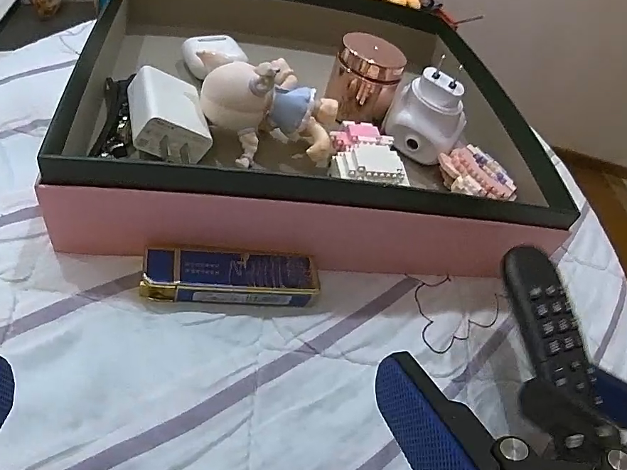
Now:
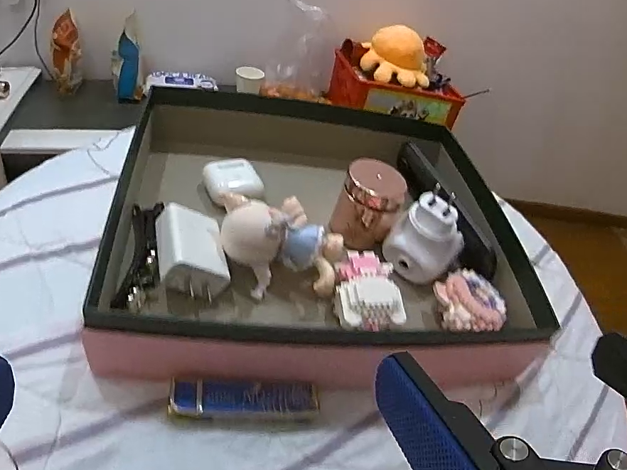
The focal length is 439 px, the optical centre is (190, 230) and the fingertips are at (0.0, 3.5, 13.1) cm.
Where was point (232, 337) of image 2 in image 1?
[216, 190]
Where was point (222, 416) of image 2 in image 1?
[205, 292]
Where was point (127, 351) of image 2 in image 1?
[92, 214]
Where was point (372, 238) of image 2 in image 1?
[369, 117]
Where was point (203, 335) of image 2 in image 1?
[182, 189]
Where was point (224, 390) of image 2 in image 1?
[207, 260]
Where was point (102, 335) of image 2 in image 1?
[62, 194]
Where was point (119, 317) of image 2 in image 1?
[82, 164]
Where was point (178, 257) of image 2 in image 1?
[152, 114]
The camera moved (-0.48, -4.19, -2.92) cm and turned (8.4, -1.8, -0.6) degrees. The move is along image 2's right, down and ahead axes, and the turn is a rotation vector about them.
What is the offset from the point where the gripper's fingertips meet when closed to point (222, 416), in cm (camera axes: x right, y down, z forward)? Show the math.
Same point in image 1: (205, 292)
Lens distortion: too large to triangulate
Estimated depth ≈ 21.4 cm
Right of the camera ≈ 1.7 cm
Down from the camera ≈ 9.7 cm
Offset = (right, down, depth) − fingertips = (1.7, 9.7, 21.4) − (0.0, 3.5, 13.1) = (1.7, 6.2, 8.3) cm
Between the fingers? no
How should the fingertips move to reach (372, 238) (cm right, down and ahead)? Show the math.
Same point in image 1: (369, 117)
Lens distortion: too large to triangulate
Estimated depth ≈ 30.3 cm
Right of the camera ≈ 13.3 cm
Down from the camera ≈ 0.6 cm
Offset = (right, down, depth) − fingertips = (13.3, 0.6, 30.3) − (0.0, 3.5, 13.1) = (13.3, -2.9, 17.2) cm
Between the fingers? no
